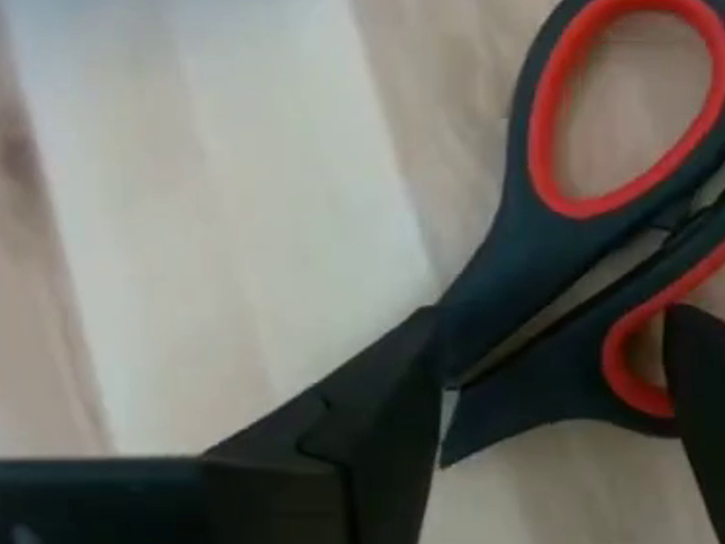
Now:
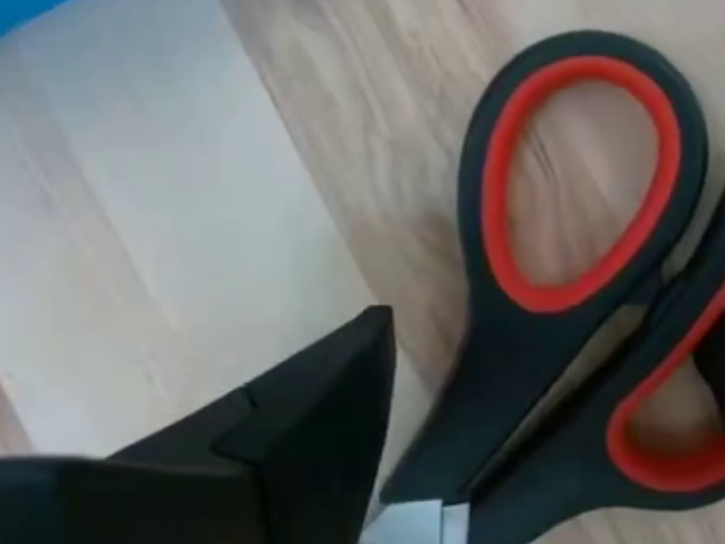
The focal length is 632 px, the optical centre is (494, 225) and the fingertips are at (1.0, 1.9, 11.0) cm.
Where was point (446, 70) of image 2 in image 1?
out of view
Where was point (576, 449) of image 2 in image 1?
[575, 355]
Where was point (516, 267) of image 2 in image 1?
[551, 172]
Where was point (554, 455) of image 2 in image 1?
[553, 357]
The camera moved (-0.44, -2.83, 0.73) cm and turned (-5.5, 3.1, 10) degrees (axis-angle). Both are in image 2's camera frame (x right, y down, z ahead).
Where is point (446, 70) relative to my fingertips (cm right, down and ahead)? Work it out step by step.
In image 1: out of view, so can't triangulate
Depth ≈ 10.3 cm
Right of the camera = (x − centre x) × depth / focal length = (446 − 494) × 10.3 / 632 = -0.8 cm
Down from the camera = (y − centre y) × depth / focal length = (70 − 225) × 10.3 / 632 = -2.5 cm
Offset = (right, down, depth) − fingertips = (-0.8, -2.5, 10.3) − (1.0, 1.9, 11.0) = (-1.8, -4.4, -0.7) cm
If I closed now, would that point be between the fingertips? no
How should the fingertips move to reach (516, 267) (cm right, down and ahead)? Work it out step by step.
In image 1: (551, 172)
Lens distortion: small
With the camera's turn undone = (551, 172) rotated by (5.5, -3.1, -10) degrees = (502, 105)
Shift in y = 105 − 267 = -162 px
Pixels from centre = 105 − 225 = -120 px
Depth = (focal length × move down − pixels from centre × move ahead) / shift = (632 × (-2.83) − (-120) × 0.73) / (-162) = (-1788.56 − (-87.6)) / (-162) = -1700.96 / (-162) = 10.5 cm
Right of the camera = (x − centre x) × depth / focal length = (516 − 494) × 10.5 / 632 = 0.4 cm
Down from the camera = (y − centre y) × depth / focal length = (267 − 225) × 10.5 / 632 = 0.7 cm
Offset = (right, down, depth) − fingertips = (0.4, 0.7, 10.5) − (1.0, 1.9, 11.0) = (-0.6, -1.2, -0.5) cm
If I closed now, would that point be between the fingertips? maybe
